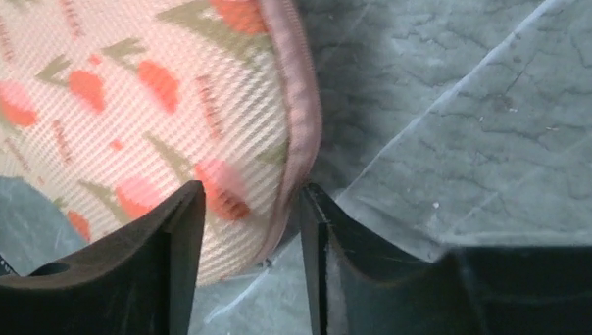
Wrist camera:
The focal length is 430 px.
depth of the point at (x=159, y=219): 4.0 inches
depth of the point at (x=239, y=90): 5.1 inches
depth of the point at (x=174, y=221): 4.0 inches
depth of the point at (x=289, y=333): 7.7 inches
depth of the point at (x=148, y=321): 3.1 inches
